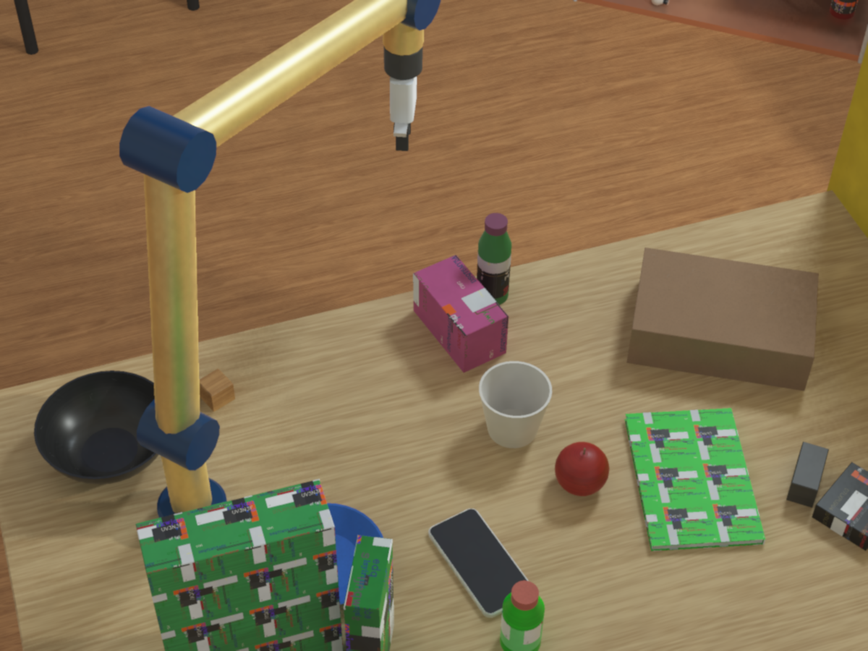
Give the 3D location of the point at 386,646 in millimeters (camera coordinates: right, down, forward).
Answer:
(-53, 356, 1709)

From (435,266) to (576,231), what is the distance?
1.068 meters

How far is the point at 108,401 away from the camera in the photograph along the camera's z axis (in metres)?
1.960

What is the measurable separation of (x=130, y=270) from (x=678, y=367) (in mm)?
1338

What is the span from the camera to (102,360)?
283.9 cm

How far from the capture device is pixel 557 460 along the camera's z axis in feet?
6.165

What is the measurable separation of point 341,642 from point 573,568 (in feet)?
1.001

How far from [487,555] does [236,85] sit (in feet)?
2.106

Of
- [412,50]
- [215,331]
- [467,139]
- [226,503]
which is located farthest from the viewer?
[467,139]

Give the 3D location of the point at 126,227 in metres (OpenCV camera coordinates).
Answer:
(-0.612, -0.195, 3.069)

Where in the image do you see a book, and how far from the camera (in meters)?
(693,479), 1.901 meters

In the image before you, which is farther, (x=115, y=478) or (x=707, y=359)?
(x=707, y=359)

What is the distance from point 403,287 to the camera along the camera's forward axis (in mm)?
2968

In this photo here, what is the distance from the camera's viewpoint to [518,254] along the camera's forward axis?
302.9 centimetres

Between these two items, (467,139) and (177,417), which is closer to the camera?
(177,417)

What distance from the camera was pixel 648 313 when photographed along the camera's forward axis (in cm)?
200.7

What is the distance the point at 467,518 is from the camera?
1864mm

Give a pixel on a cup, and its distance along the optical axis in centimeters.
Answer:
(514, 399), 197.2 centimeters

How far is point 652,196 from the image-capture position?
123.73 inches
